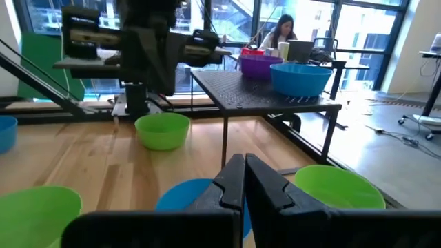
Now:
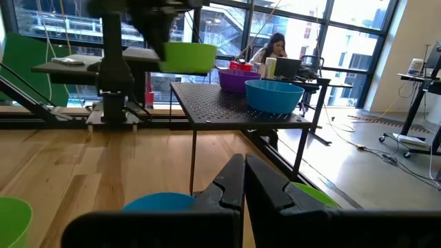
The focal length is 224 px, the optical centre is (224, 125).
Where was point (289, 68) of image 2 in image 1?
[302, 52]
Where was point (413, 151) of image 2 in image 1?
[435, 133]
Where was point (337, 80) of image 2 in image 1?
[352, 62]
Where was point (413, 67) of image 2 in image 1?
[436, 43]
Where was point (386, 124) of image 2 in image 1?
[406, 105]
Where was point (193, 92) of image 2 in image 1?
[216, 79]
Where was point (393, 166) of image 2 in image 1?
[414, 149]
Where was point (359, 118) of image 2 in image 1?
[376, 100]
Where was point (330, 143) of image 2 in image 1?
[346, 127]
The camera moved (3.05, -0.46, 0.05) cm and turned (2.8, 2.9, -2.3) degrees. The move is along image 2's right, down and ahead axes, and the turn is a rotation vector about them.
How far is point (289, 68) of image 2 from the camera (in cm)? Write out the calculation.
Same point in image 1: (302, 52)
Lens distortion: small
Without the rotation = (302, 52) rotated by (-2.8, -2.9, 2.3) degrees = (291, 68)
Disparity in x = 291 − 289 = 2 px, too small to triangulate
Estimated depth ≈ 249.2 cm
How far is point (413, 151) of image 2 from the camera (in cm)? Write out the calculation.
Same point in image 1: (435, 133)
Lens distortion: small
Without the rotation = (435, 133) rotated by (-2.8, -2.9, 2.3) degrees = (415, 151)
Disparity in x = 415 − 413 = 2 px, too small to triangulate
Estimated depth ≈ 301.7 cm
